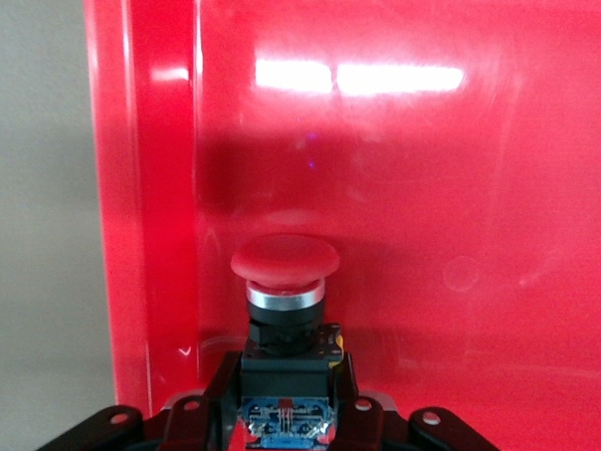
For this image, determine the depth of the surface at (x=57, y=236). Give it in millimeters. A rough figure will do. 164 mm
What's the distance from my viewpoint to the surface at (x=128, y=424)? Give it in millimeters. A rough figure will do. 106 mm
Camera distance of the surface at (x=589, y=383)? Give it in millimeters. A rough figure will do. 176 mm
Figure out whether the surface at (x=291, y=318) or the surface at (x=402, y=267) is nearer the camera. the surface at (x=291, y=318)
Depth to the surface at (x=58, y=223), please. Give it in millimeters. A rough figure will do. 162 mm
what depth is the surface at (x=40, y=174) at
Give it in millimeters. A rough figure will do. 156 mm
